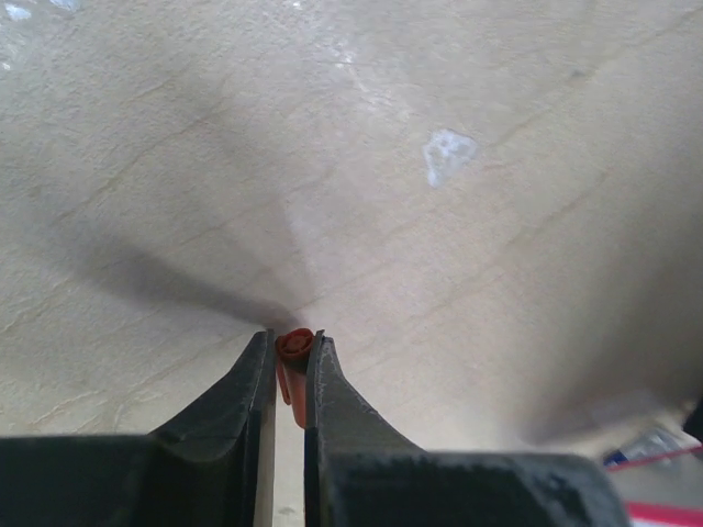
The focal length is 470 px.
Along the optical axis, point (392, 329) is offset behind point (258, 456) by 0.103 metres.
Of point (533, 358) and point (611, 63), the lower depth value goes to point (611, 63).
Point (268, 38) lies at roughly 0.107 metres from the camera.
